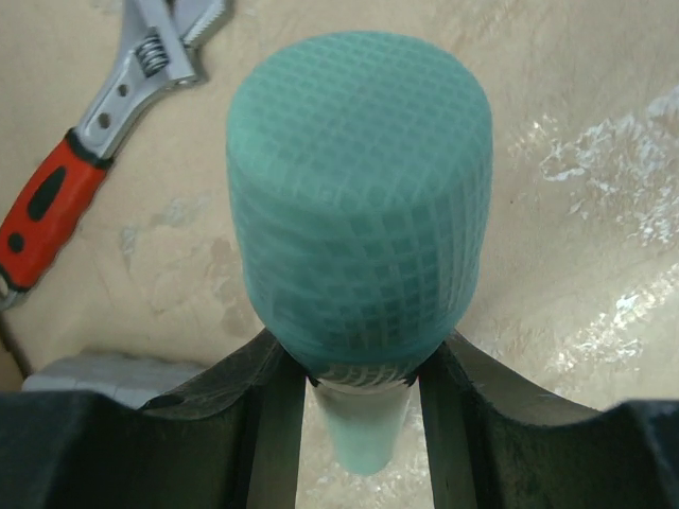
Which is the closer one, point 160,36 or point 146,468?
point 146,468

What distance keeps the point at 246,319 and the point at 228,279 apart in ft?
0.083

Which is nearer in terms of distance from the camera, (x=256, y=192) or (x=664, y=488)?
(x=664, y=488)

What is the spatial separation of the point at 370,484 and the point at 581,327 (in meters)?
0.145

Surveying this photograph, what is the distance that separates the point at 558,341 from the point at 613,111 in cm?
11.0

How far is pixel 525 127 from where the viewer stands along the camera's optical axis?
0.211 m

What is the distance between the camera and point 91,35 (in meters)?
0.271

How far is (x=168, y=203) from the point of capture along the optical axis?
0.891 ft

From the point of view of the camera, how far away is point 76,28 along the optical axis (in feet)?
0.894

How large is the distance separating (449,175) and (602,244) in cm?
17.9

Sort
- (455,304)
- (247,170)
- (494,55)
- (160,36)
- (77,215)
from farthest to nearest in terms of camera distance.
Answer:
(77,215) > (160,36) > (494,55) > (455,304) > (247,170)

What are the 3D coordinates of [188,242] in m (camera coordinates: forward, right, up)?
(0.272, -0.087, 0.007)

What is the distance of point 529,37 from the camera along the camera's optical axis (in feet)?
0.674

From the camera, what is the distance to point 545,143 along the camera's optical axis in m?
0.209

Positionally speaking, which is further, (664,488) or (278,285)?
(278,285)

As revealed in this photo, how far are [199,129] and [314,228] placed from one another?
21.7 centimetres

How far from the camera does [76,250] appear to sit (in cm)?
29.5

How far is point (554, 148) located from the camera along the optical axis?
0.209 meters

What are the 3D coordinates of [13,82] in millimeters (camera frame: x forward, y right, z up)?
(291, -197, 104)

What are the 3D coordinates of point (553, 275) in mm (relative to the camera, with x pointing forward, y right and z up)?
(216, 103, -10)

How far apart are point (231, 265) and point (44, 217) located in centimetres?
11.6

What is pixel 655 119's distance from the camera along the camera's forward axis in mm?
195

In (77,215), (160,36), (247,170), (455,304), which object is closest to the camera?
(247,170)
